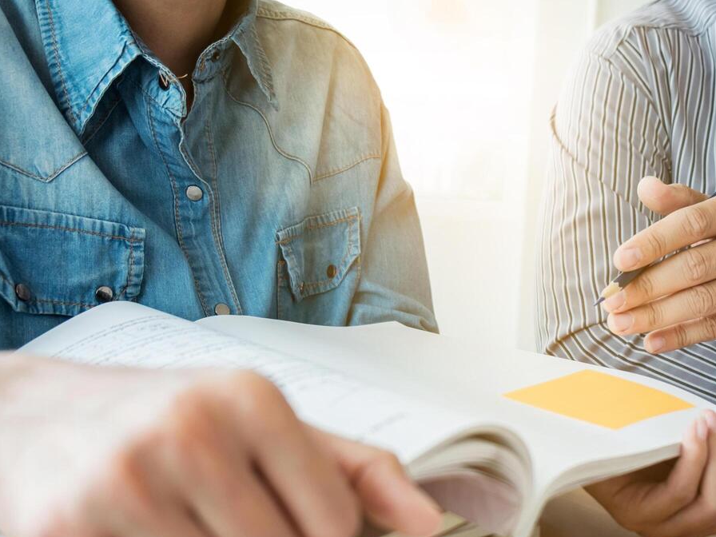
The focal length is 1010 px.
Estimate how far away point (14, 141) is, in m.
0.640
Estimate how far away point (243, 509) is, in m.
0.338
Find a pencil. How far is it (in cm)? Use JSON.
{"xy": [638, 272], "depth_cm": 62.2}
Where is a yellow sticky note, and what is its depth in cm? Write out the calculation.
Position in the image: (598, 398)
Edges: (504, 393), (692, 407)
Size in pixels = √((692 - 504)² + (407 - 393)²) = 189 px
Actual size ≈ 9.7 cm
Distance = focal length · actual size / size in pixels = 1010 · 9.7 / 189 = 51.8 cm
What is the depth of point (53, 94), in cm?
67.0
